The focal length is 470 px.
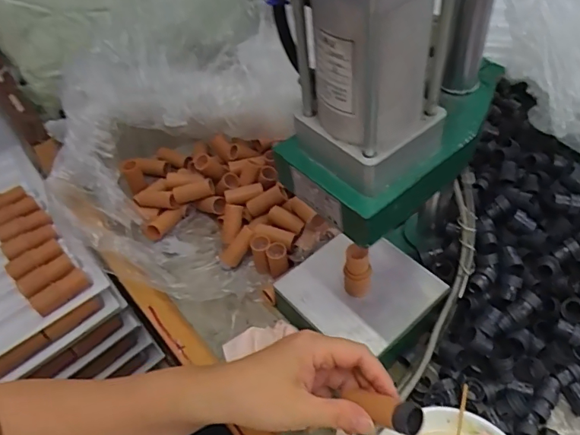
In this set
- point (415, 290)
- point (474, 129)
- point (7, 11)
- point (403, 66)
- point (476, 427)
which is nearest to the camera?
point (403, 66)

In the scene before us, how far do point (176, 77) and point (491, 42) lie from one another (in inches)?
15.40

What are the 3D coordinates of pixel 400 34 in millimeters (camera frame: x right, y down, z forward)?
(54, -90, 228)

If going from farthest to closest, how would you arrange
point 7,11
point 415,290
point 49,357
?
point 7,11
point 49,357
point 415,290

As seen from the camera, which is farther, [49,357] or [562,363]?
[49,357]

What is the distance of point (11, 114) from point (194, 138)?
0.780 ft

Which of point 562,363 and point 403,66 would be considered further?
point 562,363

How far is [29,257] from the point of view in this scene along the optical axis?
0.543 metres

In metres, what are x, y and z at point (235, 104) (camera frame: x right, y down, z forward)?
(-0.064, -0.134, 0.566)

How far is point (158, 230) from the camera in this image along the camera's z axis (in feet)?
1.843

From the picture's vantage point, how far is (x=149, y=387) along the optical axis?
36.2 cm

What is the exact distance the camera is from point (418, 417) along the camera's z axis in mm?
315

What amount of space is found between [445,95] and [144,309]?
360 millimetres

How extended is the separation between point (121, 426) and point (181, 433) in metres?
0.044

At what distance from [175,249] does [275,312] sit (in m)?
0.145

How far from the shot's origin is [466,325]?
0.421 metres

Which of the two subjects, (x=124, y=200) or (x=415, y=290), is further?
(x=124, y=200)

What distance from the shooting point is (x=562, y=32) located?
43.9cm

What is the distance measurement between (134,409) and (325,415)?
0.455 feet

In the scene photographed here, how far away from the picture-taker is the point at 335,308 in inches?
17.26

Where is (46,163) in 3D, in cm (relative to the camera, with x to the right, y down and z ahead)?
(-33.9, -7.6, 68.9)

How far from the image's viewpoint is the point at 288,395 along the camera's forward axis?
0.335 metres

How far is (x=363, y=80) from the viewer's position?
0.246m
